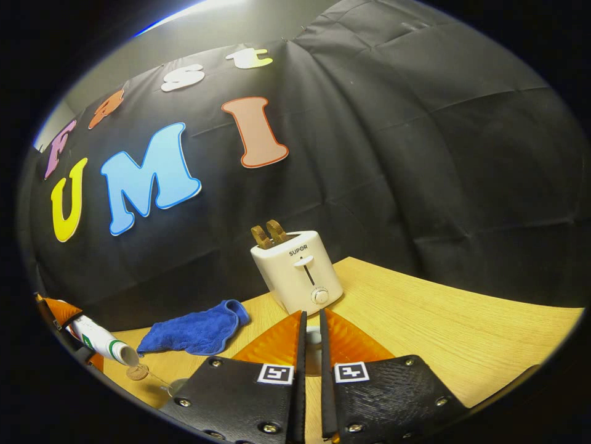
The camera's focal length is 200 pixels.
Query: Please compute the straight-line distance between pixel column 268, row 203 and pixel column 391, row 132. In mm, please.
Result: 428
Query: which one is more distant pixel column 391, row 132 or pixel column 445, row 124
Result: pixel column 391, row 132
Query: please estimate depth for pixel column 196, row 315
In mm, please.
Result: 412
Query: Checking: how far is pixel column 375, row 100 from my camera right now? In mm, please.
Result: 436
